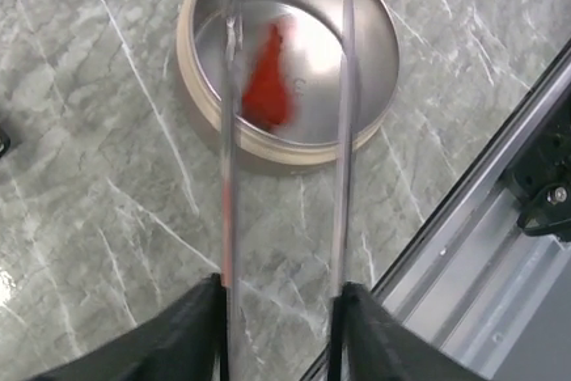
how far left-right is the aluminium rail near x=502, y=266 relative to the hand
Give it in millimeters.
136 mm right
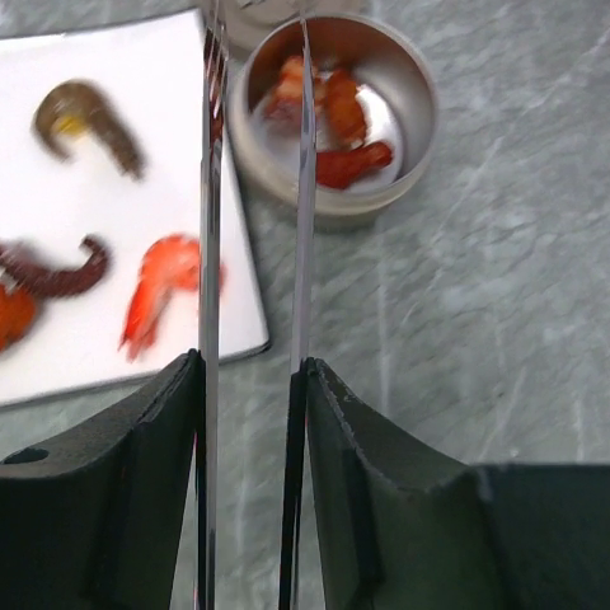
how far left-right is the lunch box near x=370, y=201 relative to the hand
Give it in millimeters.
56 mm right
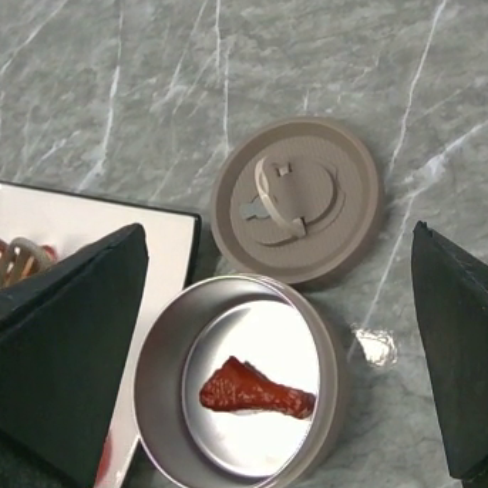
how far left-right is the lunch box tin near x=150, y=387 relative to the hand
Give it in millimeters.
78 mm left
